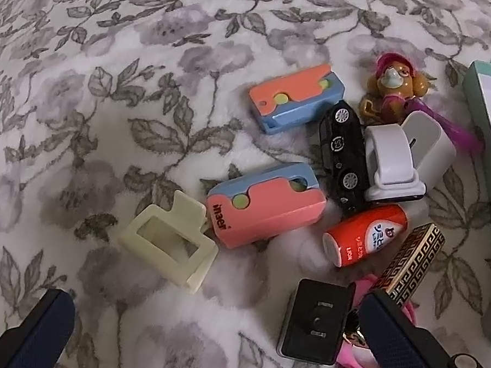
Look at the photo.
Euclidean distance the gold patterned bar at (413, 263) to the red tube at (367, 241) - 1.2 in
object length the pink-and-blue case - 2.7 in
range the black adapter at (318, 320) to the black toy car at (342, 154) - 4.1 in
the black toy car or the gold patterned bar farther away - The black toy car
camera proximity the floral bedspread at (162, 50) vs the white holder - The white holder
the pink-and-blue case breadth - 1.6 in
